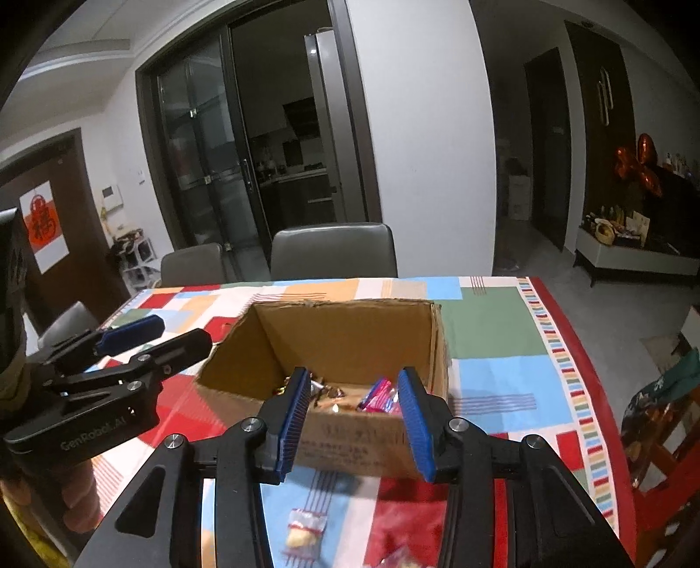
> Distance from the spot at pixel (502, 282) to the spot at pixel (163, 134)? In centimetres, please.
They're about 218.1 centimetres apart.
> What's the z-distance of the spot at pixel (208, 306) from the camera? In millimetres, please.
Close to 684 millimetres.
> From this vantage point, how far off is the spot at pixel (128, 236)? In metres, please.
1.564 metres.
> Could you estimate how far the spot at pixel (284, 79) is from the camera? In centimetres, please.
Close to 254.7 centimetres.
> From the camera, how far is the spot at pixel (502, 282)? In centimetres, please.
About 56.2 centimetres.
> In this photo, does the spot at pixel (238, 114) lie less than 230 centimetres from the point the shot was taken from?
Yes.
